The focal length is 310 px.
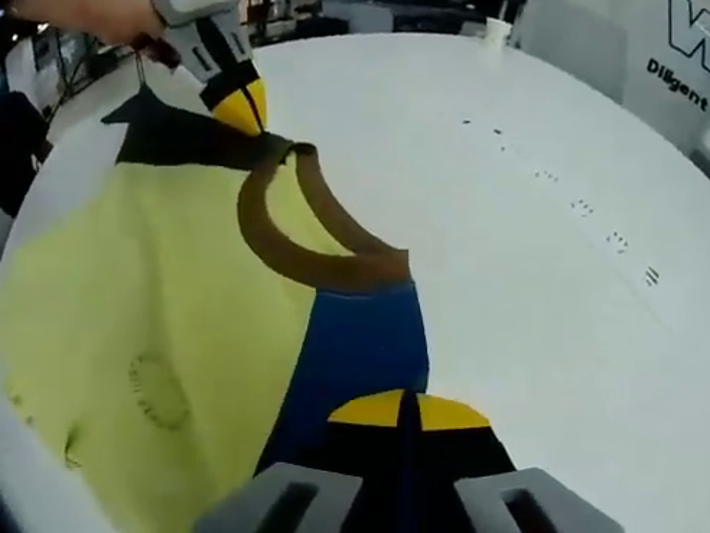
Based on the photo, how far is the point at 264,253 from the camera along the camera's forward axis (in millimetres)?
165

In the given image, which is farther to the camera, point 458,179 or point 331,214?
point 458,179

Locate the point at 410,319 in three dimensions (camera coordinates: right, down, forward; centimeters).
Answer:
(2.6, 2.5, 14.1)

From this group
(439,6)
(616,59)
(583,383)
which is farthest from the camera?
(439,6)

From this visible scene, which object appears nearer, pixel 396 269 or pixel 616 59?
pixel 396 269

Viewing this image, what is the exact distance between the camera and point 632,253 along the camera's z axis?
0.553 feet

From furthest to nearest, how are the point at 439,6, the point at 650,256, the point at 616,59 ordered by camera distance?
the point at 439,6 > the point at 616,59 > the point at 650,256

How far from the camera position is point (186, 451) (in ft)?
0.340

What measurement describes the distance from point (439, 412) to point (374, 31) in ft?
7.609

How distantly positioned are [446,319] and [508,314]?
0.115ft

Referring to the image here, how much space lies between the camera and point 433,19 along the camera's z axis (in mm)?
1550

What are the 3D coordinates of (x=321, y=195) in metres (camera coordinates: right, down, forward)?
(-0.023, -0.045, 0.194)

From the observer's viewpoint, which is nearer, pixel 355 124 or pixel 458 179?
pixel 458 179

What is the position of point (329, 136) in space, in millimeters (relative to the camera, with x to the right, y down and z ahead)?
(-24, -111, 246)

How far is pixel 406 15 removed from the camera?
58.91 inches

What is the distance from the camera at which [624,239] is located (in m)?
0.177

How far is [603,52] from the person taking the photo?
57.1 centimetres

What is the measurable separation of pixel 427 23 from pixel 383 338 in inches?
89.35

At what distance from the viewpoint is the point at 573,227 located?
0.183m

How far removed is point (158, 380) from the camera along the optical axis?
119 mm

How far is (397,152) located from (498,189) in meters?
0.085

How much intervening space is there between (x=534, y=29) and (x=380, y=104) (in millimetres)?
806

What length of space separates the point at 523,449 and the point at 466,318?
7.2cm
